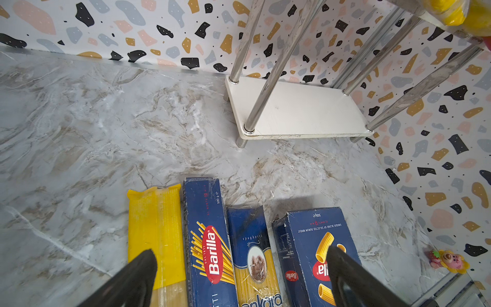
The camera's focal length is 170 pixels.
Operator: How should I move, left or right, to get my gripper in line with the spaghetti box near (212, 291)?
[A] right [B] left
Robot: B
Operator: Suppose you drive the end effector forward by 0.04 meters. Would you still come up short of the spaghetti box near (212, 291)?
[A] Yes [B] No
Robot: A
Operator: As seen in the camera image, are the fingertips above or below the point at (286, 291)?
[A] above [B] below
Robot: A
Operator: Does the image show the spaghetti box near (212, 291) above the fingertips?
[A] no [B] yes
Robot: A
